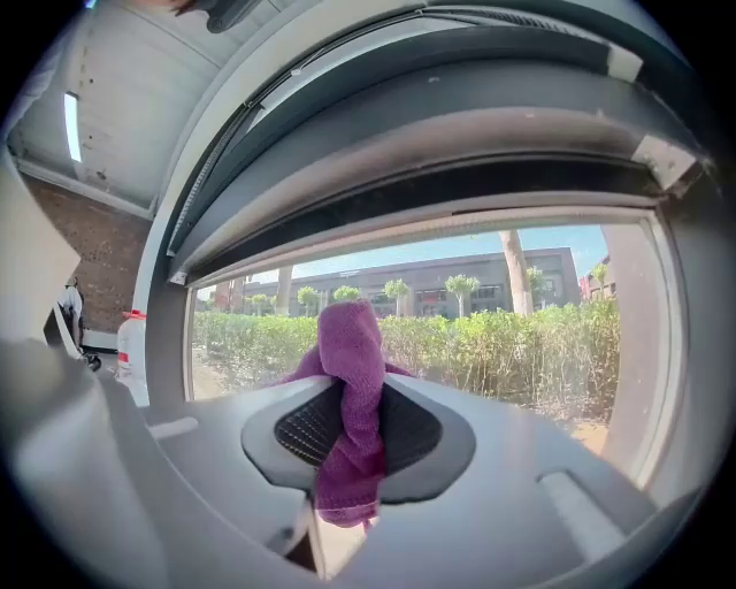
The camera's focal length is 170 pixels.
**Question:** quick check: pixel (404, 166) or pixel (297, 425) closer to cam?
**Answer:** pixel (297, 425)

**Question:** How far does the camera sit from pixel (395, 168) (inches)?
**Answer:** 4.0 inches

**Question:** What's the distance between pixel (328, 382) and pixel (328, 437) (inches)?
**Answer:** 1.4 inches

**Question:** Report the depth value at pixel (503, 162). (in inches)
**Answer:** 3.0 inches

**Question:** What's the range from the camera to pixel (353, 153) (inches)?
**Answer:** 3.6 inches

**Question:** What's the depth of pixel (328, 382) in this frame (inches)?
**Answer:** 3.3 inches

